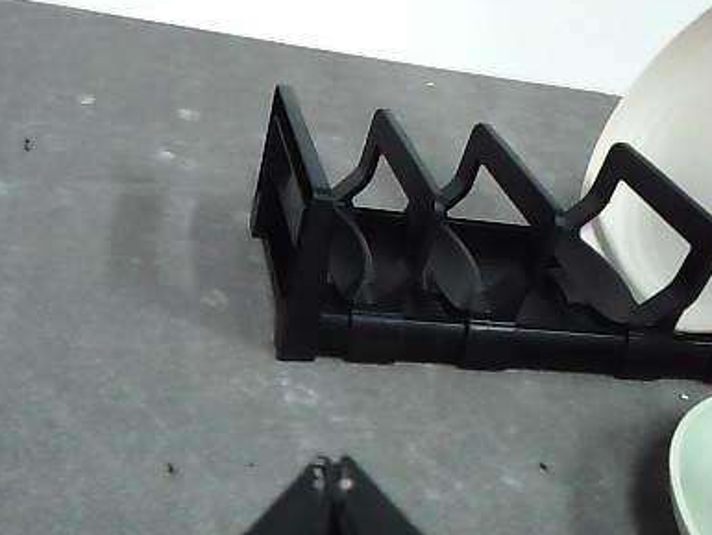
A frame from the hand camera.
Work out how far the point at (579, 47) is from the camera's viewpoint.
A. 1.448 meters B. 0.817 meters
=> B
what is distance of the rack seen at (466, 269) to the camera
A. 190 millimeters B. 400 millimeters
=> B
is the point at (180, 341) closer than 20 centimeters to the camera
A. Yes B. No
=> B
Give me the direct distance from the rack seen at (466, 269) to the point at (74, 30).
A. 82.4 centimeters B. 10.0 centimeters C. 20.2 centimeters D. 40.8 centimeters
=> D
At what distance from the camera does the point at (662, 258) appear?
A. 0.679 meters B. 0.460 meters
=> B
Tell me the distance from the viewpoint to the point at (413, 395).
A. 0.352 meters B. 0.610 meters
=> A
